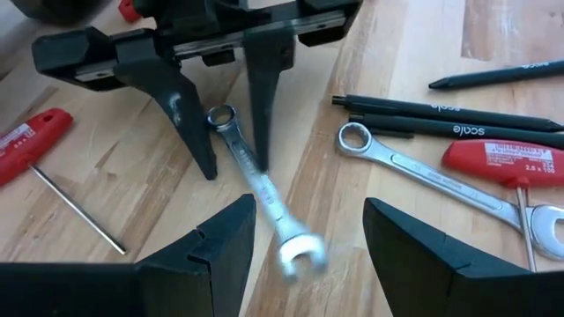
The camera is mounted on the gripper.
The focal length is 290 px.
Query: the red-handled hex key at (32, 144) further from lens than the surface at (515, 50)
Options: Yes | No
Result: No
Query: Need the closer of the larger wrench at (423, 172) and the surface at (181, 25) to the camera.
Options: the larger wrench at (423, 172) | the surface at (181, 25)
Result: the surface at (181, 25)
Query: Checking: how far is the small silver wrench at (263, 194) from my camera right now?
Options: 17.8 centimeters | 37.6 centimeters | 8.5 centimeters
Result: 17.8 centimeters
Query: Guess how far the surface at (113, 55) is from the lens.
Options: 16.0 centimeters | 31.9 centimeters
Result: 16.0 centimeters
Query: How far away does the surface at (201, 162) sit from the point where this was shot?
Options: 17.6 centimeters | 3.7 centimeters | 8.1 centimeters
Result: 17.6 centimeters
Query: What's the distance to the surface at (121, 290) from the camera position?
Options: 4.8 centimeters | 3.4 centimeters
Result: 3.4 centimeters
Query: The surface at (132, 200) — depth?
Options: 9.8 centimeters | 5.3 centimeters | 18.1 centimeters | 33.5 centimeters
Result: 18.1 centimeters
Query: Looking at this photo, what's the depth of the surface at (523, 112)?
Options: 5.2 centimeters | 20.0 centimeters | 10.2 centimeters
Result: 20.0 centimeters
